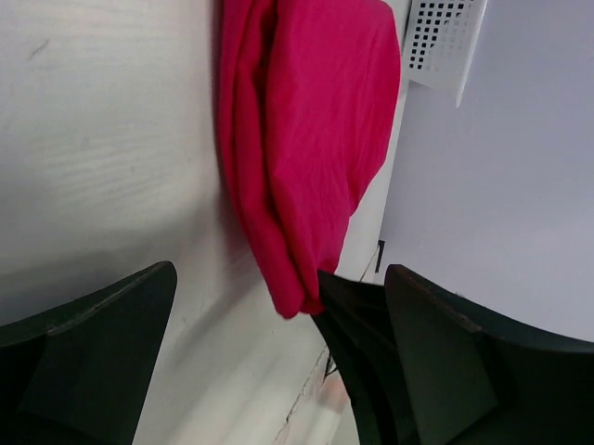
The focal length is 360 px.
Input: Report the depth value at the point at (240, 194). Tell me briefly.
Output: Maybe 186 millimetres.
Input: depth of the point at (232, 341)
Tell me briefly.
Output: Maybe 260 millimetres.
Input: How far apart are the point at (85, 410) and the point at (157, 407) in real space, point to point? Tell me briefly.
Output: Straight line: 119 millimetres.
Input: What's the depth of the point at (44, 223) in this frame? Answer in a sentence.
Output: The depth is 111 millimetres.
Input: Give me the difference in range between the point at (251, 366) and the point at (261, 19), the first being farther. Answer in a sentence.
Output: The point at (251, 366) is farther by 143 millimetres.
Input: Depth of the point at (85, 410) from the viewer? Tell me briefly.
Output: Roughly 86 millimetres from the viewpoint.
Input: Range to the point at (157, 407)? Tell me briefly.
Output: Maybe 191 millimetres.
